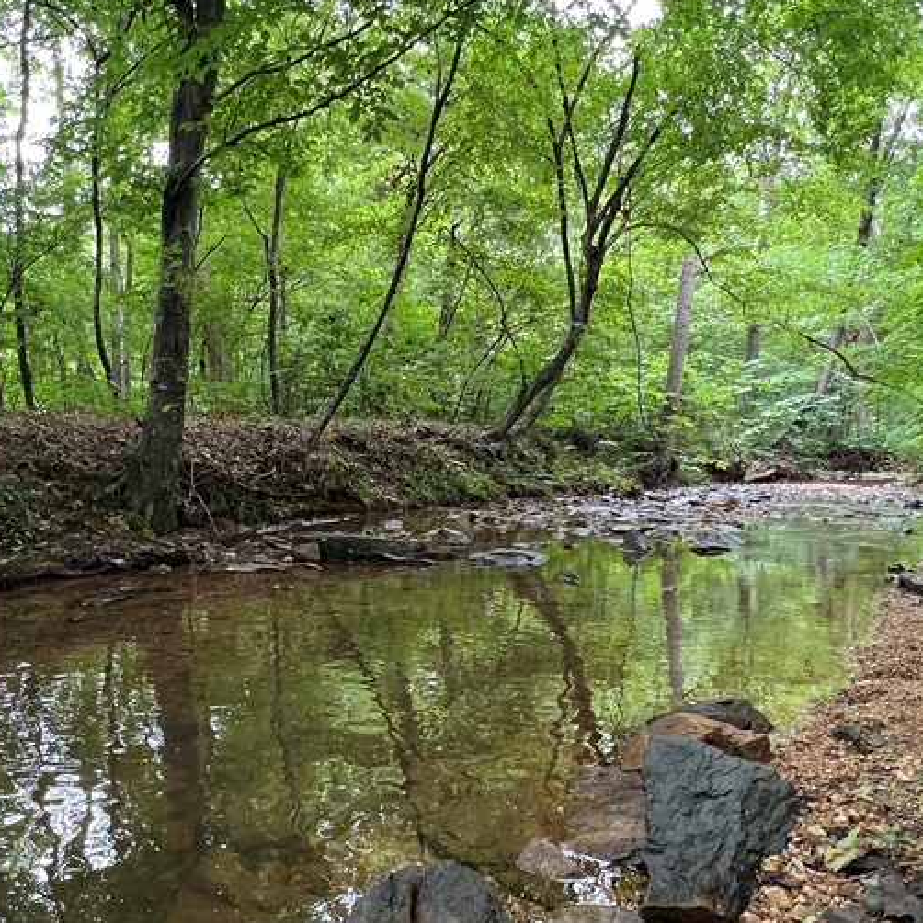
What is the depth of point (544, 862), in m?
2.946
